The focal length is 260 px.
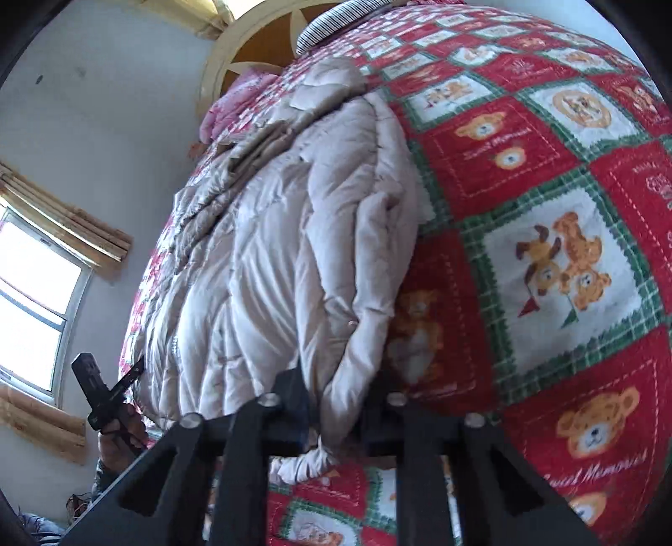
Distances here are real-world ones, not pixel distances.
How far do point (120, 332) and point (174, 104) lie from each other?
1.739 metres

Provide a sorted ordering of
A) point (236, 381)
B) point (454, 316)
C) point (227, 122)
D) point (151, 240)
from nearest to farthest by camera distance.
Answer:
point (454, 316), point (236, 381), point (227, 122), point (151, 240)

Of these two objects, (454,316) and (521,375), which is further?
(454,316)

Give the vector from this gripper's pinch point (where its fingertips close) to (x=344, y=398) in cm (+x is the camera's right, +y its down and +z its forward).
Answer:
(0.4, 0.2, -4.7)

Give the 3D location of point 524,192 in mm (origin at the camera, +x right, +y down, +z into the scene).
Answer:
(104, -50, 101)

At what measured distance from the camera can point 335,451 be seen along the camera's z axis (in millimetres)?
86

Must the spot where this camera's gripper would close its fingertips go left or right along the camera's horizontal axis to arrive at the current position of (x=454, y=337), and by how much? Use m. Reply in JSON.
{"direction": "right", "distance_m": 0.054}

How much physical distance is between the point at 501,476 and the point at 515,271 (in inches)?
3.37

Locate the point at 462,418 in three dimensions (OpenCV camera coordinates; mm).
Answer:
(42, 42, 66)

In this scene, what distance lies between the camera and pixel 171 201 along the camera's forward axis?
5.817 feet

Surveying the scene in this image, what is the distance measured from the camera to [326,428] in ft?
0.271

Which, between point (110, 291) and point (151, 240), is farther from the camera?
point (151, 240)

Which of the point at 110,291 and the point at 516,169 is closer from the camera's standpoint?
the point at 516,169

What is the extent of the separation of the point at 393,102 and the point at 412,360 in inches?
9.91

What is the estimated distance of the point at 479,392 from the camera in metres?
0.086

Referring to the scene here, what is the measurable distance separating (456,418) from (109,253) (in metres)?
1.817

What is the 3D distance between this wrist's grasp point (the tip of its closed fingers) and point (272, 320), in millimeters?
36

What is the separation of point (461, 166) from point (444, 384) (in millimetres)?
128

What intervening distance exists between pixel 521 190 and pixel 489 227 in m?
0.032

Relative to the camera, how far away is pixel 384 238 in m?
0.106

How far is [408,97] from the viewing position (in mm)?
200

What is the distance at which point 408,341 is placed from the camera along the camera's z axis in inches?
4.56

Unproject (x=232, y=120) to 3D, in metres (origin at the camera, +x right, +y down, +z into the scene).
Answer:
(-0.550, -0.942, 1.154)

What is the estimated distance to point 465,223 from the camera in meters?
0.119

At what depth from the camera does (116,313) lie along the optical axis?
4.058 ft

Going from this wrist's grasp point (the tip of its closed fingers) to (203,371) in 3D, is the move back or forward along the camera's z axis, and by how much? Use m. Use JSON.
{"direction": "forward", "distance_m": 0.035}

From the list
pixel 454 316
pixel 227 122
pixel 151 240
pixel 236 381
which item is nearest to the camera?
pixel 454 316
